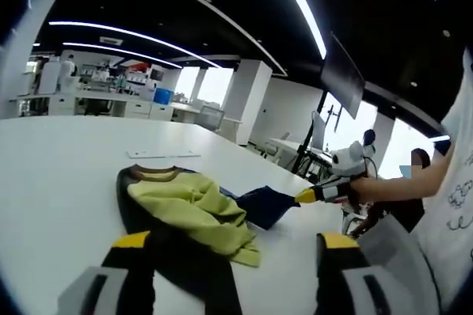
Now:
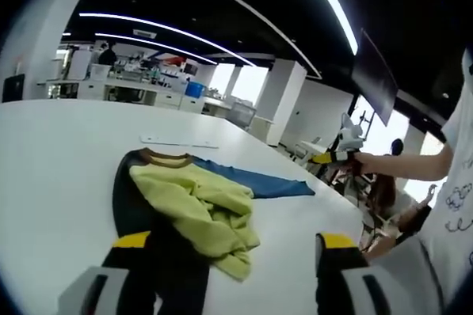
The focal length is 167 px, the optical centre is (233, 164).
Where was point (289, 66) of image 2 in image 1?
[255, 66]
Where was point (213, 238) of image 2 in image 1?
[226, 239]
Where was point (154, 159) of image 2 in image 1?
[146, 175]
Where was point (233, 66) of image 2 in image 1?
[198, 68]
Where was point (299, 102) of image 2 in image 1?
[266, 100]
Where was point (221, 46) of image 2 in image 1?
[186, 49]
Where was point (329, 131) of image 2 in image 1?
[298, 127]
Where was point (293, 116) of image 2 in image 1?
[260, 115]
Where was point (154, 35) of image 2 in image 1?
[120, 42]
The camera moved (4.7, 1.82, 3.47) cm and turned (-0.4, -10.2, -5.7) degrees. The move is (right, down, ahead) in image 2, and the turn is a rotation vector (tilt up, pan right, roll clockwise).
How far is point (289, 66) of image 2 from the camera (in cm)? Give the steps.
Same point in image 1: (255, 66)
Lens distortion: too large to triangulate
Depth: about 384.9 cm
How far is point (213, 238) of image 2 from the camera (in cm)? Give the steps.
Same point in image 1: (226, 239)
Lens distortion: too large to triangulate
Depth: about 20.8 cm
